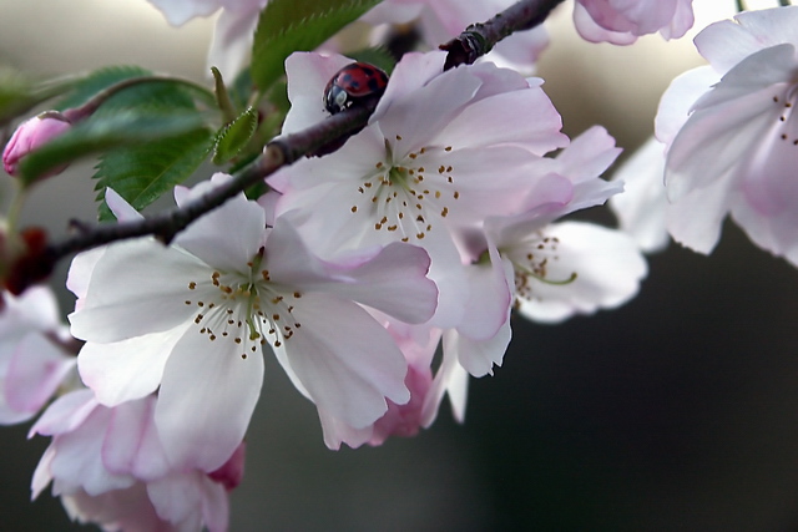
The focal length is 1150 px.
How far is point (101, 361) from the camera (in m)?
0.13
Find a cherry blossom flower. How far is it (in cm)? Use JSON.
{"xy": [240, 314], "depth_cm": 13.9}
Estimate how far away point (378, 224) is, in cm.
13.7
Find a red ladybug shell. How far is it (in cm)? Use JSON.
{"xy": [353, 86], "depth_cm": 11.4}
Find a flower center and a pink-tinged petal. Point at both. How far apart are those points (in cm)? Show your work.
Flower center: at (245, 309), depth ≈ 13.8 cm
Pink-tinged petal: at (358, 278), depth ≈ 12.0 cm
Gap across the image ≈ 1.5 cm
Depth gap = 13.8 - 12.0 = 1.8 cm
Total distance = √(gap across the image² + depth gap²) = √(1.5² + 1.8²) = 2.3 cm
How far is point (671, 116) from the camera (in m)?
0.14
